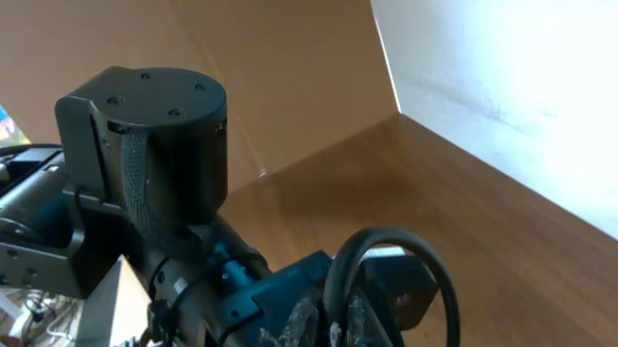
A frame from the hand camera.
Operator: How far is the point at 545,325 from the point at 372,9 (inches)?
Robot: 30.7 inches.
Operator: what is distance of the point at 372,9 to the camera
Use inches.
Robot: 37.9 inches.
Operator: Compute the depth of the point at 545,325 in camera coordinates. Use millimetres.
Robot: 492 millimetres.
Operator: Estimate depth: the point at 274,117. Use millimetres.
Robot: 1001 millimetres.
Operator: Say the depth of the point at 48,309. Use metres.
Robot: 2.352 metres.
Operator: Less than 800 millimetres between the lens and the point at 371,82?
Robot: No.
